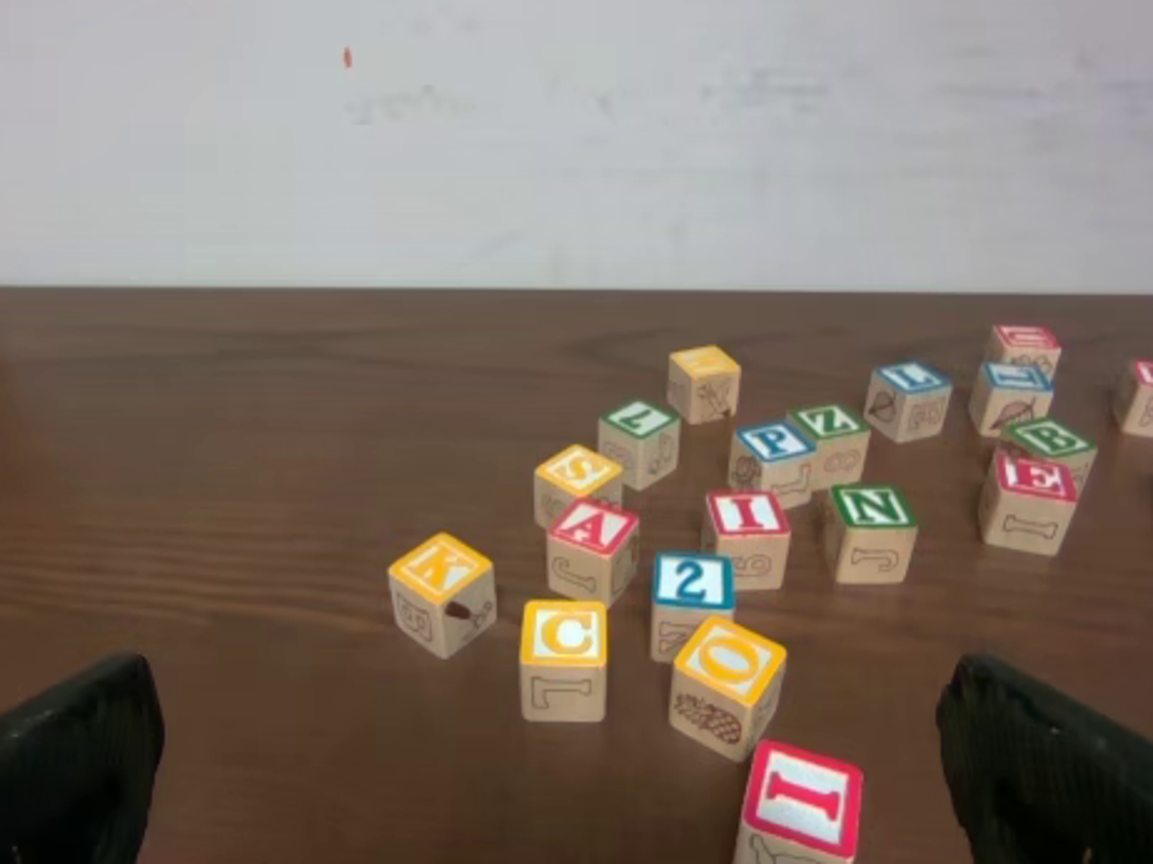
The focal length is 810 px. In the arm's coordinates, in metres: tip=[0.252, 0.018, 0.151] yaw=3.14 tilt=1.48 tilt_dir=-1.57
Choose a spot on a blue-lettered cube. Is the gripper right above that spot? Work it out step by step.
Blue-lettered cube: at (695, 578)
Where the gripper would land: below the picture
Gap right in the picture ≈ 0.056 m
Gap up in the picture ≈ 0.164 m
Picture right, in the arm's axes = (cos(yaw), sin(yaw)) = (cos(3.14), sin(3.14)) = (-1.000, 0.002)
Picture up, in the arm's axes = (-sin(yaw), cos(yaw)) = (-0.002, -1.000)
Move = gap right · picture right + gap up · picture up = 0.056 · (-1.000, 0.002) + 0.164 · (-0.002, -1.000) = (-0.056, -0.164) m
New position = tip + move = (0.252, 0.018) + (-0.056, -0.164) = (0.196, -0.146) m
Length of the move = √((-0.056)² + (-0.164)²) = 0.173 m
Lined up (within 0.02 m)? 0.173 ≥ 0.02, so no
